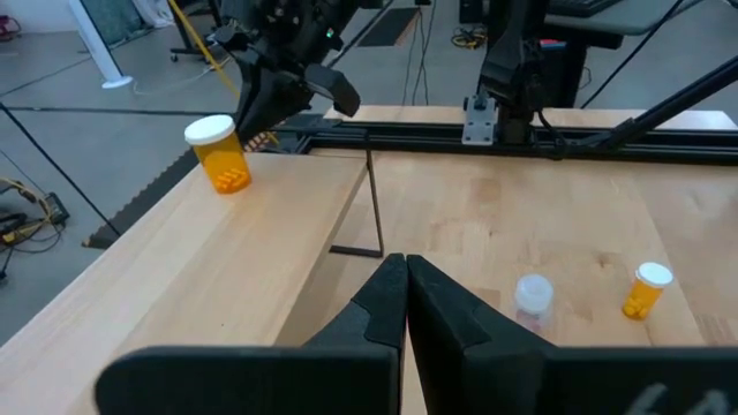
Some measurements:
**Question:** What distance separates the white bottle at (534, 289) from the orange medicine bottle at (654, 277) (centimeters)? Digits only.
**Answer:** 10.9

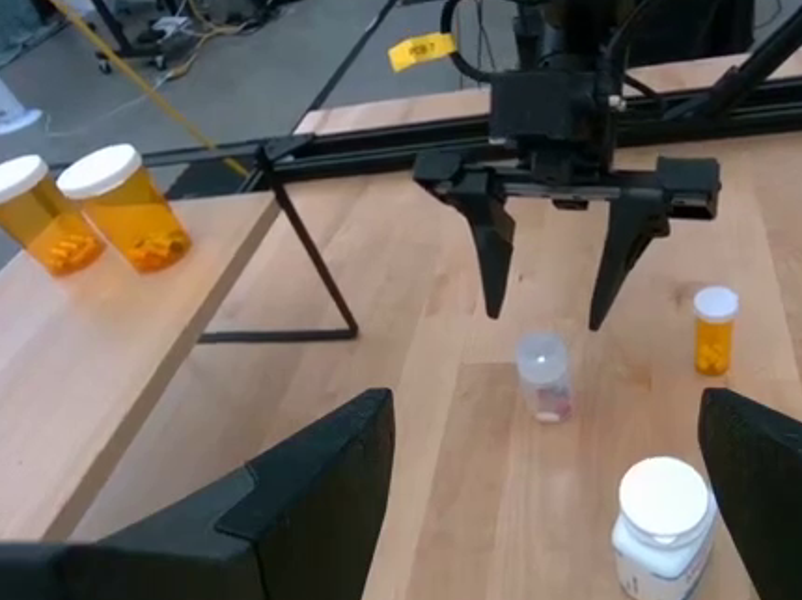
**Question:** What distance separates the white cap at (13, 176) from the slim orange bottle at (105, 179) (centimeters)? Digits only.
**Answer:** 8.1

